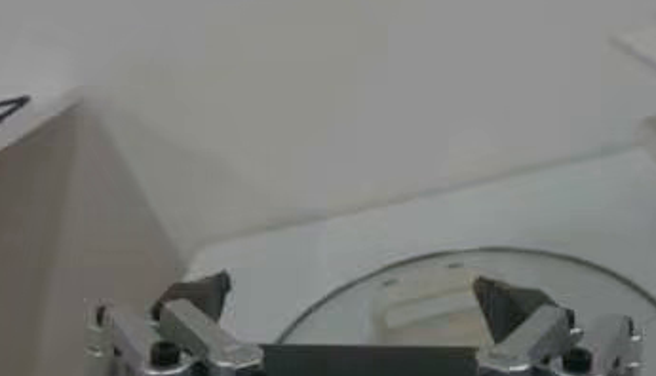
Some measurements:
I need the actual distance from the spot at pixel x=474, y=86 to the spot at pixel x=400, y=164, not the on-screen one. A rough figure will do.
Roughly 11 cm in a straight line.
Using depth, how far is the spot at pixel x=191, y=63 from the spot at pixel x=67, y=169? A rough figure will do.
Looks like 19 cm.
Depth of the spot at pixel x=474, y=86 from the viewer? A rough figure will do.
Approximately 62 cm.
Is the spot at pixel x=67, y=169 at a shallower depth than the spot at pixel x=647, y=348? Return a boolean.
false
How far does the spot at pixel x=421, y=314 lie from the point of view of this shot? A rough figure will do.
Close to 41 cm.
